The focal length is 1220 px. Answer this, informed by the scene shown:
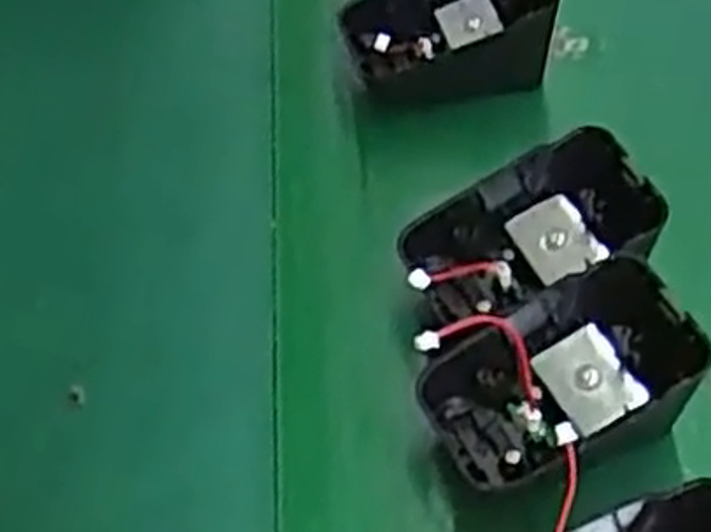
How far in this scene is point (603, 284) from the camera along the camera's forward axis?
0.318 m

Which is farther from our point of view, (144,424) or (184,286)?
(184,286)

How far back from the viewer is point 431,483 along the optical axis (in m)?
0.325

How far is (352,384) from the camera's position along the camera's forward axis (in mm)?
344

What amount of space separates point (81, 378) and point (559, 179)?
14.7 cm

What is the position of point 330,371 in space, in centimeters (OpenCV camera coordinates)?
(-0.7, 3.0, 34.8)

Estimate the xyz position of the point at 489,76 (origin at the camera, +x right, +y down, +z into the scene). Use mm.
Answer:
(45, -64, 412)

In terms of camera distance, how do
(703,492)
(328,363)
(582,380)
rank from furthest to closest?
1. (328,363)
2. (582,380)
3. (703,492)

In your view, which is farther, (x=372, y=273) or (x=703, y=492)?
(x=372, y=273)

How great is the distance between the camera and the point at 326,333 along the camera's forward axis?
0.355m

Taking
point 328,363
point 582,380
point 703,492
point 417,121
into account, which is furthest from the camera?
point 417,121

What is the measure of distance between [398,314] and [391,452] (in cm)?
4.5

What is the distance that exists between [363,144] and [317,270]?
56 mm

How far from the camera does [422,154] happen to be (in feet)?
1.306

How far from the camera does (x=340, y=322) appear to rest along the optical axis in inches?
14.03

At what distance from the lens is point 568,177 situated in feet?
1.157

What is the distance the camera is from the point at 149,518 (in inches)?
12.25

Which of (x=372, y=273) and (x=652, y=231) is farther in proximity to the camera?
(x=372, y=273)

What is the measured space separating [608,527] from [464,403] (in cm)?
5.8

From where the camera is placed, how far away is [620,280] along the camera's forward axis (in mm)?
315

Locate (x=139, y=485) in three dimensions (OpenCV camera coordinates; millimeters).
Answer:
(-56, 57, 319)

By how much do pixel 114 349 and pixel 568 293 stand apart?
12.7 centimetres

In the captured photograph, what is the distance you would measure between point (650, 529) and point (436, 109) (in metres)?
0.183
